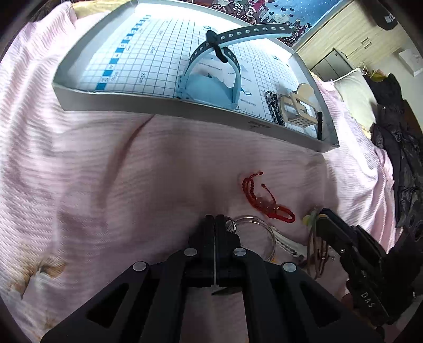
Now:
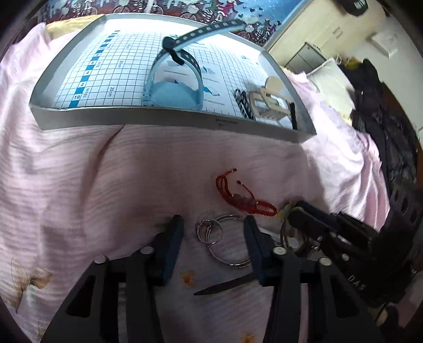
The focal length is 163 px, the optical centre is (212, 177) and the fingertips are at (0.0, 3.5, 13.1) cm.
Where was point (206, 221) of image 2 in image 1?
[228, 221]
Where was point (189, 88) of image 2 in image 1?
[223, 84]
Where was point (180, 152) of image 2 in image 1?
[209, 149]
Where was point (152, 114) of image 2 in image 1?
[186, 108]
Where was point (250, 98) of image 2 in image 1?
[281, 101]
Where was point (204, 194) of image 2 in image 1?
[229, 194]
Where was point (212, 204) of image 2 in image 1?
[236, 204]
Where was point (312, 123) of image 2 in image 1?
[336, 134]
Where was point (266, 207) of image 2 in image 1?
[285, 213]
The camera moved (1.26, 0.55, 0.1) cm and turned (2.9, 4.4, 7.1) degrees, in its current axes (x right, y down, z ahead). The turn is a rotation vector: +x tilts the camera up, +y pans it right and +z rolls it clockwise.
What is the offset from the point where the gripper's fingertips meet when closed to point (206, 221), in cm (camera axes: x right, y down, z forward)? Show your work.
Match in image 1: (228, 221)
Lens distortion: too large to triangulate
Estimated depth ≈ 12.0 cm
Right of the camera ≈ -0.5 cm
Down from the camera ≈ 3.4 cm
Offset = (right, down, depth) - fingertips = (-0.5, 3.4, 12.0) - (0.0, 3.5, 13.1) = (-0.5, -0.1, -1.1) cm
Between the fingers? yes
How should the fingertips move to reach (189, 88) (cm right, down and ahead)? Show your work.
Match in image 1: (223, 84)
Lens distortion: too large to triangulate
Estimated depth ≈ 14.2 cm
Right of the camera ≈ -2.3 cm
Down from the camera ≈ -8.9 cm
Offset = (right, down, depth) - fingertips = (-2.3, -8.9, 14.2) - (0.0, 3.5, 13.1) = (-2.3, -12.4, 1.1) cm
Between the fingers? no
